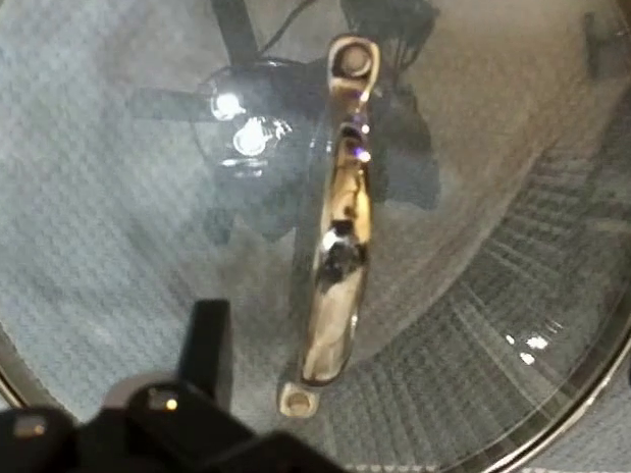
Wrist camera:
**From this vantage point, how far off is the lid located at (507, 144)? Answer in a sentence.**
The lid located at (507, 144) sits about 25.3 cm away.

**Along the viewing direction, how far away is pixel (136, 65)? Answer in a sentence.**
I'd say 23.6 cm.

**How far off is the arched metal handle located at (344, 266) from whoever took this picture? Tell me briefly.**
Estimated at 19.0 cm.

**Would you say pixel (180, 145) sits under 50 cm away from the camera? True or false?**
true

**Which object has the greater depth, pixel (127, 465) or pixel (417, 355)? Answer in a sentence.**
The farther one is pixel (417, 355).

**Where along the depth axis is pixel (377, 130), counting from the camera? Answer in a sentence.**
Its depth is about 24.8 cm.

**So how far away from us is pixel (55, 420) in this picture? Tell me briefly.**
Somewhere near 10.8 cm.

